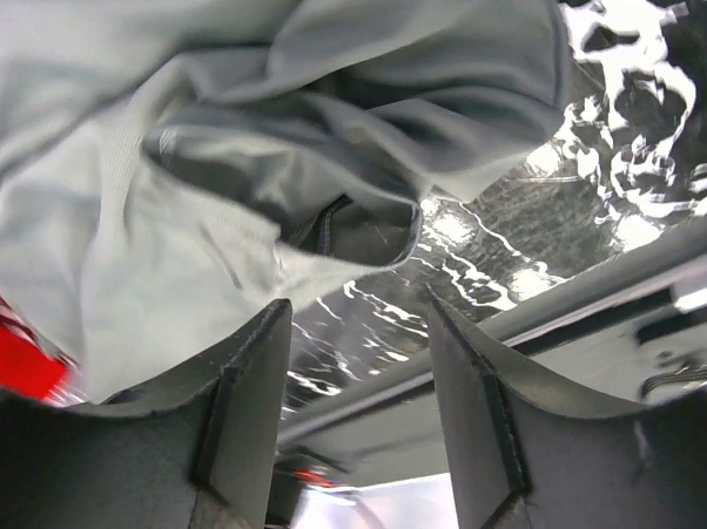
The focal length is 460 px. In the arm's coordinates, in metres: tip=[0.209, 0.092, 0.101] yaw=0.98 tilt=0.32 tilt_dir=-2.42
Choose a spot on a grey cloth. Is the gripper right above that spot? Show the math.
Grey cloth: pixel (180, 112)
Going straight down, the gripper lands at: (402, 204)
Gap right in the image ≈ -0.093 m
Gap up in the image ≈ 0.029 m
Image right, in the arm's axes = (cos(yaw), sin(yaw)) = (cos(0.98), sin(0.98)) = (0.557, 0.830)
Image up, in the arm's axes = (-sin(yaw), cos(yaw)) = (-0.830, 0.557)
Move = gap right × image right + gap up × image up = -0.093 × (0.557, 0.830) + 0.029 × (-0.830, 0.557) = (-0.076, -0.061) m
New position = tip + move = (0.209, 0.092) + (-0.076, -0.061) = (0.133, 0.031) m
Length of the move = √((-0.076)² + (-0.061)²) = 0.097 m
Lined up (within 0.02 m)? 0.097 ≥ 0.02, so no
